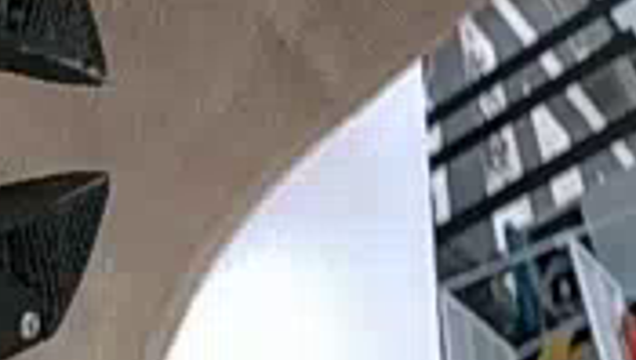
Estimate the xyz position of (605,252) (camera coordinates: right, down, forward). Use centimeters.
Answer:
(89.0, 22.3, 240.1)

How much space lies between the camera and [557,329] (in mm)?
2417

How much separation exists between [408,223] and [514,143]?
3.592 m

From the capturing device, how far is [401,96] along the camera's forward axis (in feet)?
2.109

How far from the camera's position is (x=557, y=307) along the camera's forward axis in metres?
2.508

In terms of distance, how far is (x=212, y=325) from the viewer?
355mm

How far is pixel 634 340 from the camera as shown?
1945 millimetres

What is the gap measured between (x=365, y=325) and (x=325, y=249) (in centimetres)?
4.7

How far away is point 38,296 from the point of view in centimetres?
17.3

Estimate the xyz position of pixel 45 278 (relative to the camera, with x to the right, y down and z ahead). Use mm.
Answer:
(-58, 20, 174)

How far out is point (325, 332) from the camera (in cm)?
40.9

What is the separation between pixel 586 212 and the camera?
100.16 inches

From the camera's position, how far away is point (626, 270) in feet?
7.648

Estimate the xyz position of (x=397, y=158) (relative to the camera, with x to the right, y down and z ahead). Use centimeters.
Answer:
(6.0, -1.7, 57.9)
